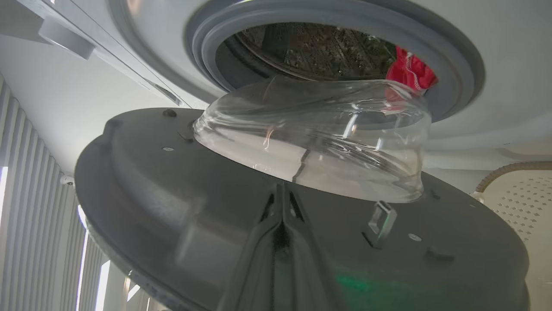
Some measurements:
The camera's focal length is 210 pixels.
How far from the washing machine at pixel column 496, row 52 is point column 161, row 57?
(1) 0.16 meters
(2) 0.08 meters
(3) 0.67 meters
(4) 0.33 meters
(4) 0.33 meters
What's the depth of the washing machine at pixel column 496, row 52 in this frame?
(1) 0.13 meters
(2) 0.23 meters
(1) 0.13 meters
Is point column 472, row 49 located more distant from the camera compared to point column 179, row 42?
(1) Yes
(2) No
(2) No
